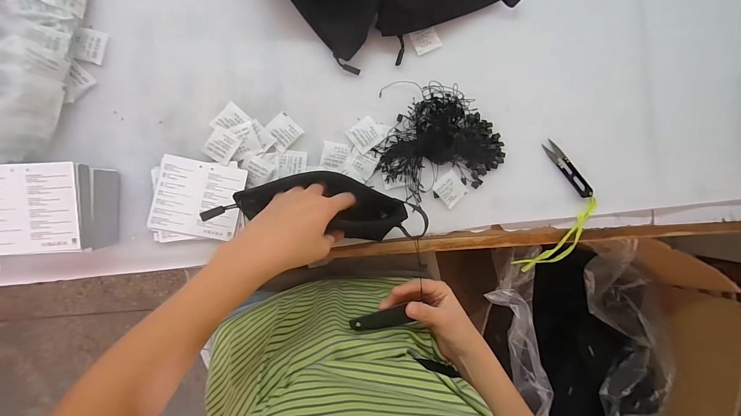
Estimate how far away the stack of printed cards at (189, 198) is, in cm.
39.0
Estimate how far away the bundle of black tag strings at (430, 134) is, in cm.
42.8
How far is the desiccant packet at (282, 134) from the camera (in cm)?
40.7
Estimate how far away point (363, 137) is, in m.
0.425
